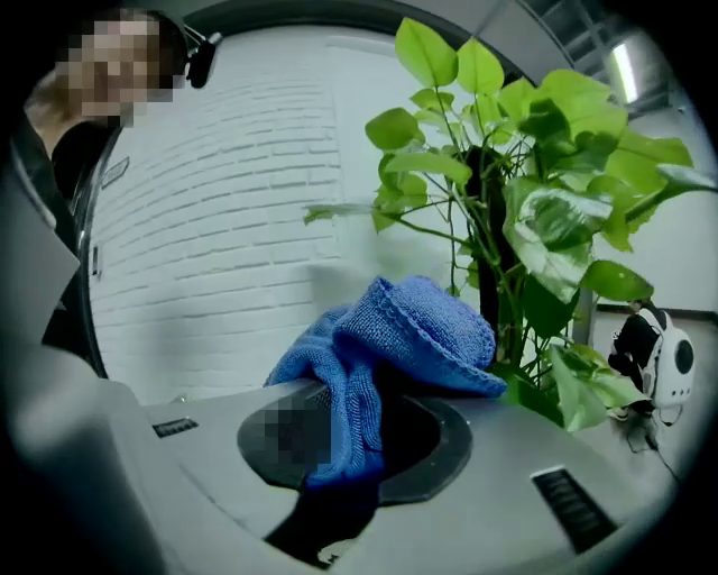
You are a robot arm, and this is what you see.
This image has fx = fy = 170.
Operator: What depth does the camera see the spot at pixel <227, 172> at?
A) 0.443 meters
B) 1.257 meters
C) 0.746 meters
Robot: A)
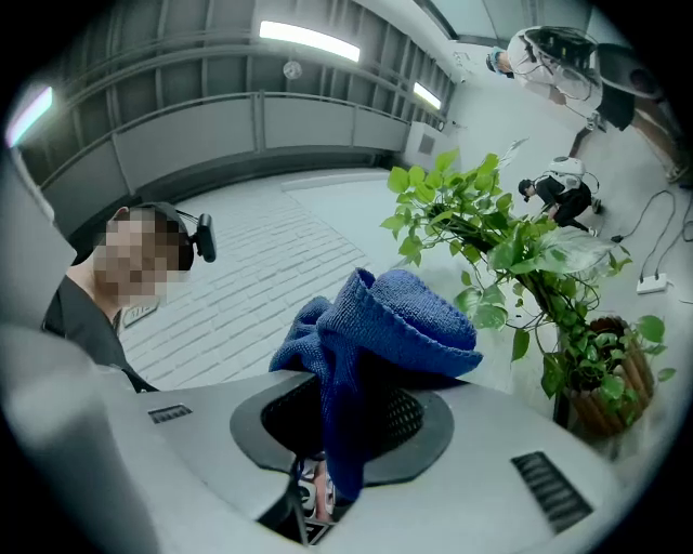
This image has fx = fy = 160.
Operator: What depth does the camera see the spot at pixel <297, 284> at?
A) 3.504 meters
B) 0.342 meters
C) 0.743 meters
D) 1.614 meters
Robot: C)
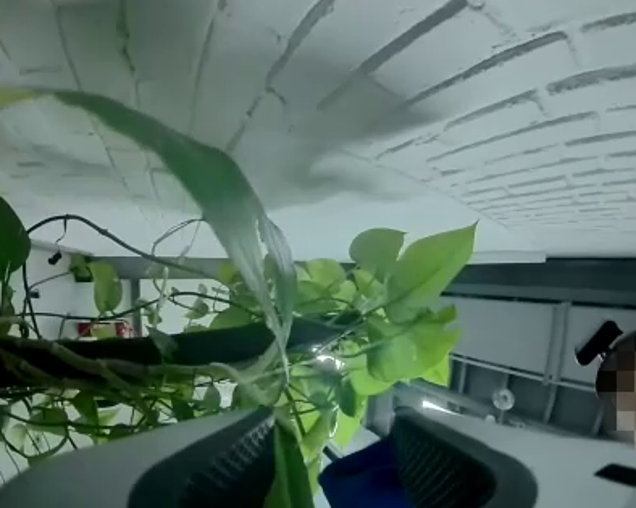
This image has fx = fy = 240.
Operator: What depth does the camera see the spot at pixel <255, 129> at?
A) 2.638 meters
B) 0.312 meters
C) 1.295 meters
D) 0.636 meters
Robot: B)
